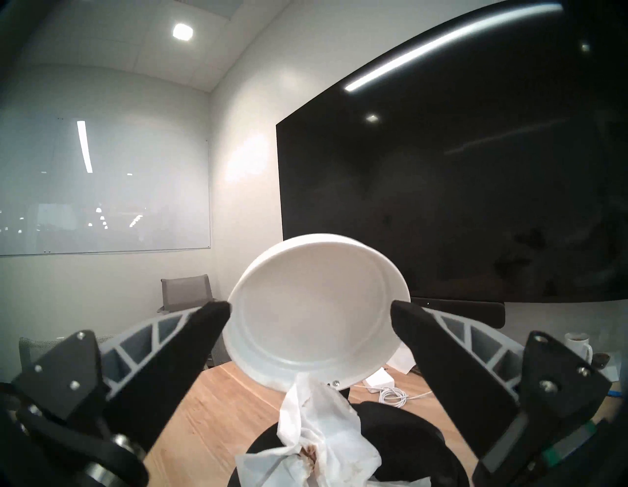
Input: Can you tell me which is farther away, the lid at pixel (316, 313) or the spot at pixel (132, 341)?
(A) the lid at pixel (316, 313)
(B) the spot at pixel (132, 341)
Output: (A) the lid at pixel (316, 313)
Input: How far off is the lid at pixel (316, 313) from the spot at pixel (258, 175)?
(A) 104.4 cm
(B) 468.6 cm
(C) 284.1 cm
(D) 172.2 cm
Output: (D) 172.2 cm
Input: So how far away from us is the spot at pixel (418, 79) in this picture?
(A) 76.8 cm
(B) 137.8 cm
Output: (A) 76.8 cm
